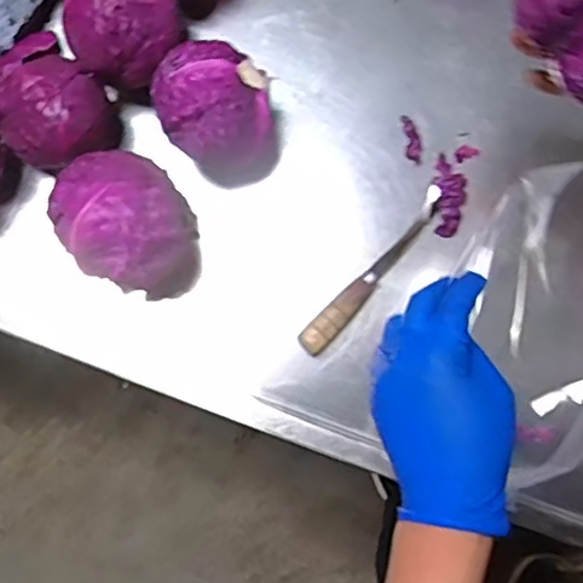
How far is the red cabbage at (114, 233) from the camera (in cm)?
64.7
